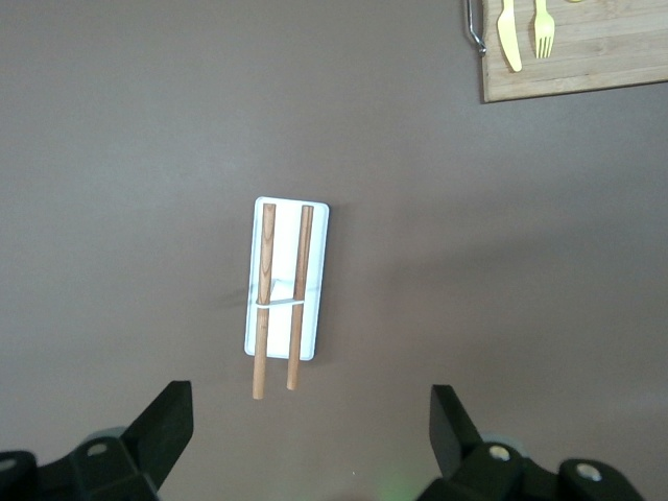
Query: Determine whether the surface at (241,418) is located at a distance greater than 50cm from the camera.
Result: yes
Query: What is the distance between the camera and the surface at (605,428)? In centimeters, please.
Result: 65.8
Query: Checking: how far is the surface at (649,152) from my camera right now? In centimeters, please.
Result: 58.3
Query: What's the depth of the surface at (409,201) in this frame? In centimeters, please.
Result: 58.7
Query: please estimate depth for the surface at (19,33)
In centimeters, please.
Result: 53.4
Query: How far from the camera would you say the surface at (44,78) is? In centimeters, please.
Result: 54.4
